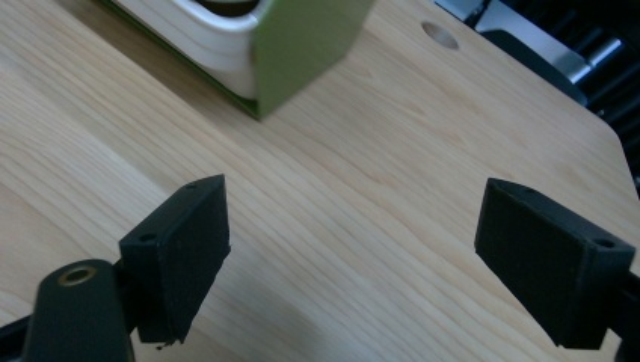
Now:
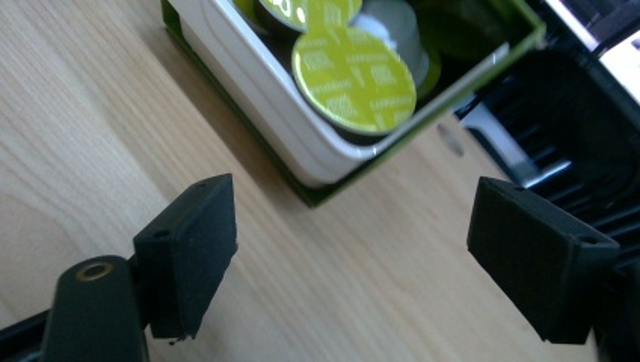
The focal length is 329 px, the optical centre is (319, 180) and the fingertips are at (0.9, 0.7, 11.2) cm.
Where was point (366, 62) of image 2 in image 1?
out of view
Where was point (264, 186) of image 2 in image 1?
[200, 106]
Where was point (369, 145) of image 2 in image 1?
[247, 13]
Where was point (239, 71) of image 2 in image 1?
out of view
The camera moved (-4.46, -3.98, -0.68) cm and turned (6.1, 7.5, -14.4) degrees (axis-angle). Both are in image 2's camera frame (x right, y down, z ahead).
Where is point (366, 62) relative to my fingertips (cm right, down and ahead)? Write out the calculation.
Same point in image 1: out of view, so can't triangulate
Depth ≈ 13.0 cm
Right of the camera = (x - centre x) × depth / focal length = (366 - 319) × 13.0 / 329 = 1.9 cm
Down from the camera = (y - centre y) × depth / focal length = (62 - 180) × 13.0 / 329 = -4.7 cm
Offset = (right, down, depth) - fingertips = (1.9, -4.7, 13.0) - (0.9, 0.7, 11.2) = (1.0, -5.4, 1.8) cm
Is that point where the fingertips would close? no
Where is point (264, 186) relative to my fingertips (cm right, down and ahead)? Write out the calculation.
Same point in image 1: (200, 106)
Lens distortion: small
With the camera's turn undone = (200, 106) rotated by (-6.1, -7.5, 14.4) degrees = (172, 105)
Disparity in x = 172 - 264 = -92 px
Pixels from centre = 172 - 319 = -147 px
Depth = (focal length × move right - pixels from centre × move ahead) / disparity = (329 × (-4.46) - (-147) × (-0.68)) / (-92) = (-1467.34 - 99.96) / (-92) = -1567.3 / (-92) = 17.0 cm
Right of the camera = (x - centre x) × depth / focal length = (264 - 319) × 17.0 / 329 = -2.8 cm
Down from the camera = (y - centre y) × depth / focal length = (186 - 180) × 17.0 / 329 = 0.3 cm
Offset = (right, down, depth) - fingertips = (-2.8, 0.3, 17.0) - (0.9, 0.7, 11.2) = (-3.7, -0.4, 5.8) cm
Is that point where the fingertips would close? no
